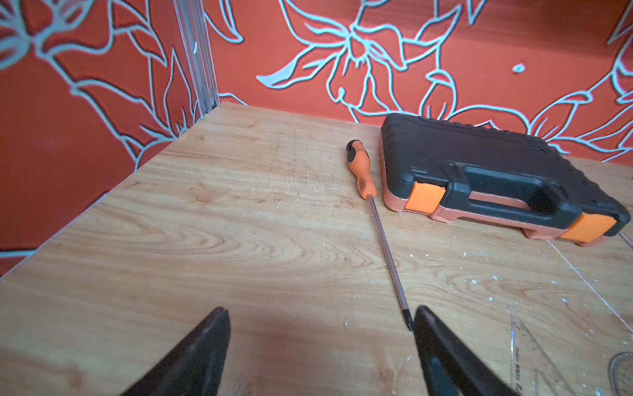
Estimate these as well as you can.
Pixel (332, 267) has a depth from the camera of 21.9 centimetres.
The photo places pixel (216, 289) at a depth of 19.2 centimetres.
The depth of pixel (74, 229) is 22.5 centimetres.
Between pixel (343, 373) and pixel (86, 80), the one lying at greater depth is pixel (86, 80).
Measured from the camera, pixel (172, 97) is 39.5 centimetres away.
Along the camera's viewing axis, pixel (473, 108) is 43.9 centimetres out.
